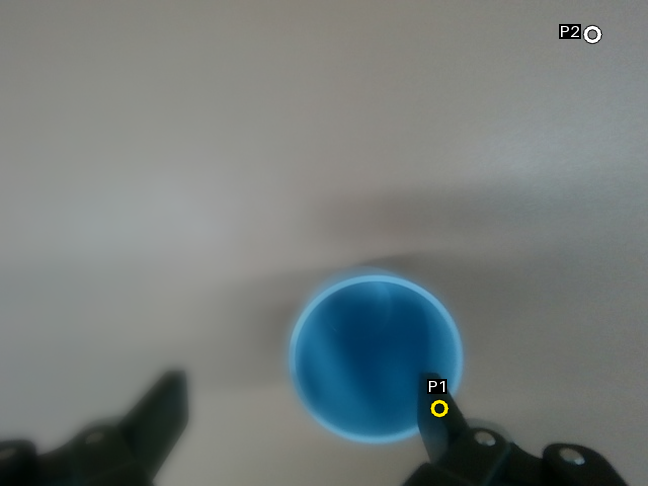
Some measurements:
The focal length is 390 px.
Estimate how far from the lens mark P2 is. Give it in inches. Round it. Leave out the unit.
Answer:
10
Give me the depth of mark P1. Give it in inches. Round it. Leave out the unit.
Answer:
5
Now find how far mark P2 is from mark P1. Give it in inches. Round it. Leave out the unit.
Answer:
11
